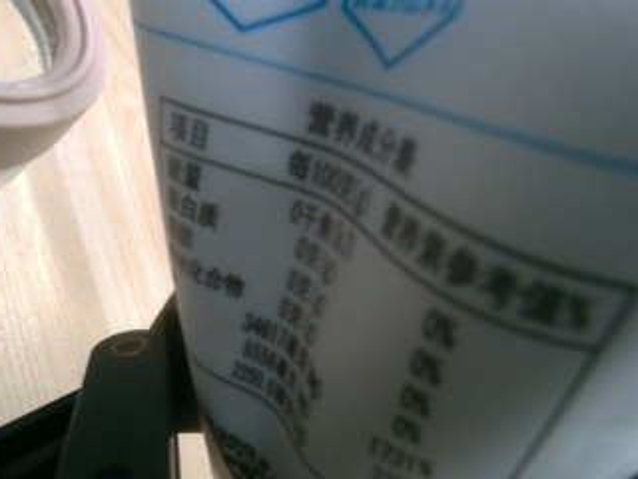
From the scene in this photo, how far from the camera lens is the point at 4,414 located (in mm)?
128

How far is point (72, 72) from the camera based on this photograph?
83 millimetres

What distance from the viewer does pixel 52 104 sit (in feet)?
0.248

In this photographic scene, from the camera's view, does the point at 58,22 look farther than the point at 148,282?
No

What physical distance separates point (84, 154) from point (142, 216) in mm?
40

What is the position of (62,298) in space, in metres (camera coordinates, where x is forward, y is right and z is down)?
(0.161, -0.098, 0.023)

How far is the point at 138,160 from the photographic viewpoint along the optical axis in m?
0.234

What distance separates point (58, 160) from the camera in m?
0.188

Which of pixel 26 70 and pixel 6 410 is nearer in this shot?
pixel 6 410

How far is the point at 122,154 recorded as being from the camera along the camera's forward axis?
0.738 feet

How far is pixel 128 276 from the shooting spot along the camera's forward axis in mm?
192

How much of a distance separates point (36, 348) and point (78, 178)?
0.083m

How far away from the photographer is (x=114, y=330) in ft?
0.569

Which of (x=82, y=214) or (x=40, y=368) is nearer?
(x=40, y=368)

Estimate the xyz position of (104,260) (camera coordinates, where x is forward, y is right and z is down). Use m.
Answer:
(0.185, -0.094, 0.009)

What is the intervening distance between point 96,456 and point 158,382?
0.050 feet

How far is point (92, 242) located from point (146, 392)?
13.9 centimetres
